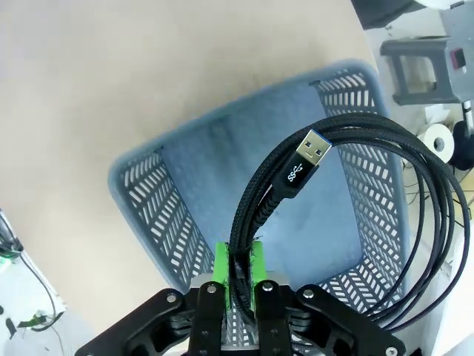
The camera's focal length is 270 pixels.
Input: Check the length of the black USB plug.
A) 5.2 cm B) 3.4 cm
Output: B) 3.4 cm
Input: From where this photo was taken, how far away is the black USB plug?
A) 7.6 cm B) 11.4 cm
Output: B) 11.4 cm
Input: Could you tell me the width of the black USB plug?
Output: 1.3 cm
